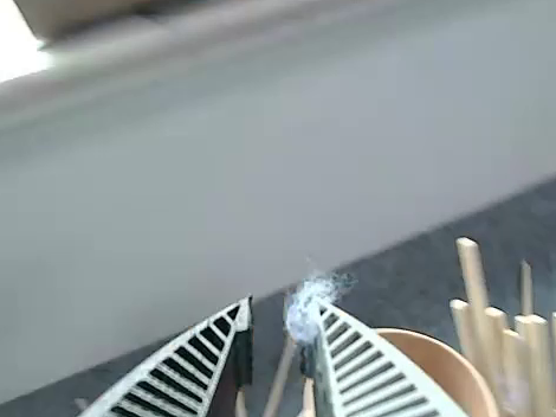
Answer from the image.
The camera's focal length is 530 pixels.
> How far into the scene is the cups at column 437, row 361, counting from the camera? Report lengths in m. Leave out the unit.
0.235
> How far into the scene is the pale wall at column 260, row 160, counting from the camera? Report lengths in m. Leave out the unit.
0.416
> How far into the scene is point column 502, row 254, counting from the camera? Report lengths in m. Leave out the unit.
0.501
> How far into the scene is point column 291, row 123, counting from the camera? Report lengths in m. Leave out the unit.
0.407
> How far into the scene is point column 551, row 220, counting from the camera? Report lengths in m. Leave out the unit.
0.522
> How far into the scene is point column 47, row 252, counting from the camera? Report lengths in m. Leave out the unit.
0.394
